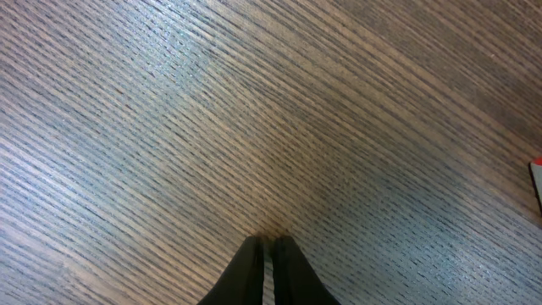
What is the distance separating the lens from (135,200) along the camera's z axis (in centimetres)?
9.6

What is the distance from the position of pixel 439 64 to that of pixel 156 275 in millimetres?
123

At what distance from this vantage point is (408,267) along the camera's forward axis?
102mm

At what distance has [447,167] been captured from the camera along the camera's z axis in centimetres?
9.6

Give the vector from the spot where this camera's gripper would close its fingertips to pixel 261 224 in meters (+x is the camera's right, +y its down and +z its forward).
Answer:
(-0.003, -0.008, 0.003)

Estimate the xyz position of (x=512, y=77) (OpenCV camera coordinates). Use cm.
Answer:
(8.1, -2.5, 9.2)

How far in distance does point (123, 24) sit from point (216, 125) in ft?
0.141

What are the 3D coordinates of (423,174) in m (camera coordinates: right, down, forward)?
(0.053, 0.007, 0.096)

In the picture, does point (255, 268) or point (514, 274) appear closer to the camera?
point (255, 268)

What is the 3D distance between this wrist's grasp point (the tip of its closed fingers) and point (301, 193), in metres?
0.022

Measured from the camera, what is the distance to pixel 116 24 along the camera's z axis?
0.282 feet

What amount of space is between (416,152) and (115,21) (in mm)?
108

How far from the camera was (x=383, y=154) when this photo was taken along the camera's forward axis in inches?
3.73

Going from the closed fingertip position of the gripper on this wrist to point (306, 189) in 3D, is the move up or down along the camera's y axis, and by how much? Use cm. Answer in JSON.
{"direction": "up", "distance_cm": 2.1}

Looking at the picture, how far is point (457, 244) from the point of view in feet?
0.333

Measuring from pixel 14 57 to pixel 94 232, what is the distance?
6.3 centimetres

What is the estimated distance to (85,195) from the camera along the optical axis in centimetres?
9.5

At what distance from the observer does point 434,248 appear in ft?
0.333

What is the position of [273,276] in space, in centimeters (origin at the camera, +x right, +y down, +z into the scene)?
(0.0, 4.4, 9.8)

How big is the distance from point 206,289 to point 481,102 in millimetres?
118

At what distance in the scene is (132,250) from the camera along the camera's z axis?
9.9 centimetres

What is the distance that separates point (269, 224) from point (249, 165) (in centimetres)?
2.3

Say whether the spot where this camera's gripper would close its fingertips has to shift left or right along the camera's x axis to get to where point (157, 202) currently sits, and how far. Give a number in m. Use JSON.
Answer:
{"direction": "left", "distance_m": 0.039}
